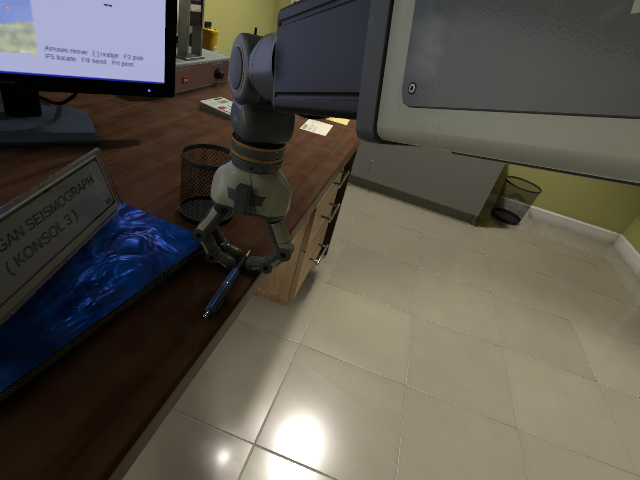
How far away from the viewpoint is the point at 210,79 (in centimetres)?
120.2

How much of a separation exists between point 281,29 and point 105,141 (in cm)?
59.6

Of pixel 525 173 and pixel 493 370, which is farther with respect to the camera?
pixel 525 173

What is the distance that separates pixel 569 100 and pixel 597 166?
0.73 inches

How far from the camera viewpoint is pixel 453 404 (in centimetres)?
134.3

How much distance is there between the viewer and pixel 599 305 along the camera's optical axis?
7.029 ft

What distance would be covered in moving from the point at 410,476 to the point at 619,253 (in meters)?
2.697

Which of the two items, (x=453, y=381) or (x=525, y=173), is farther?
(x=525, y=173)

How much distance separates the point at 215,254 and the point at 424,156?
7.397 ft

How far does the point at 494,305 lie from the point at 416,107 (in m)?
1.982

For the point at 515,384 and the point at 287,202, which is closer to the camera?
the point at 287,202

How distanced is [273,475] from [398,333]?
0.758 m

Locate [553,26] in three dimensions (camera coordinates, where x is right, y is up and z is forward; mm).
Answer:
(62, 57, 102)

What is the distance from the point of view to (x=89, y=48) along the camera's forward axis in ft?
2.102

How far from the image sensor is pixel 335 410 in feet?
3.986

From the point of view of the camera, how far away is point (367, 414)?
122.9 cm

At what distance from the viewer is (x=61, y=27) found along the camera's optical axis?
1.983 feet

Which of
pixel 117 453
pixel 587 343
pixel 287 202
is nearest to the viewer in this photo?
pixel 117 453

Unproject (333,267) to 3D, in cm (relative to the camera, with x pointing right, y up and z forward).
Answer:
(6.6, -13.4, 186.1)

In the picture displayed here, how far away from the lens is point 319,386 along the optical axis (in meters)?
1.276

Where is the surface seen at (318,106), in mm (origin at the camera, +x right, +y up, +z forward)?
(-1, 80, 231)

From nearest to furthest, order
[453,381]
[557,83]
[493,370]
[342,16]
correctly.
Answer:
[557,83] < [342,16] < [453,381] < [493,370]

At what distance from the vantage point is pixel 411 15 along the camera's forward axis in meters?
0.149
